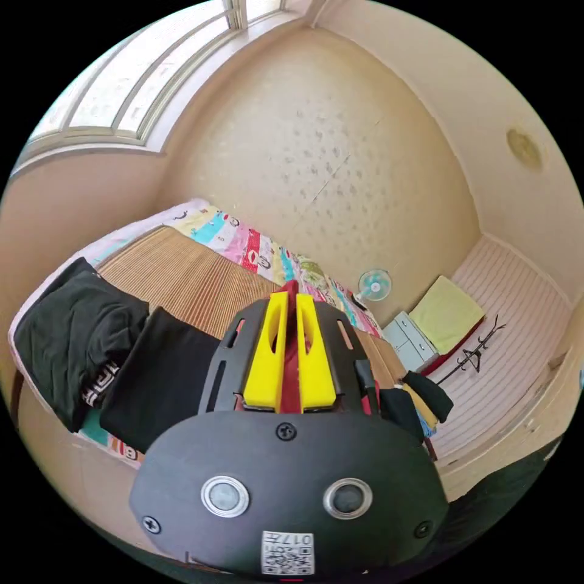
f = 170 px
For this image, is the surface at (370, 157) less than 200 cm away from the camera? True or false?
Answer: True
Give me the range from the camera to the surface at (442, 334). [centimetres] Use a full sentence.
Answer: The camera is separated from the surface at (442, 334) by 172.9 cm.
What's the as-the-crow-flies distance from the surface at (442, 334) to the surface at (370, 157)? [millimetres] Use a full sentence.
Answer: distance from the surface at (442, 334) to the surface at (370, 157) is roughly 2222 mm
